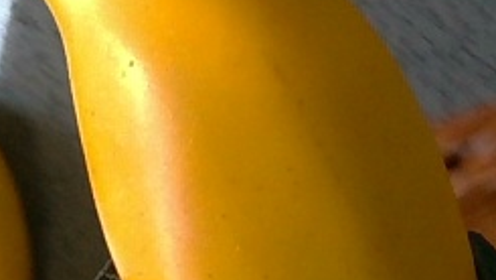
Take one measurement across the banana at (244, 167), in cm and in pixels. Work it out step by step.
Actual size ≈ 3.5 cm
Endpoints: (100, 214), (422, 111)
Apparent size = √((422 - 100)² + (214 - 111)²) = 338 px
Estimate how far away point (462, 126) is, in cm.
16.3
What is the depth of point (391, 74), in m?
0.084
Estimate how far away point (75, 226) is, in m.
0.262
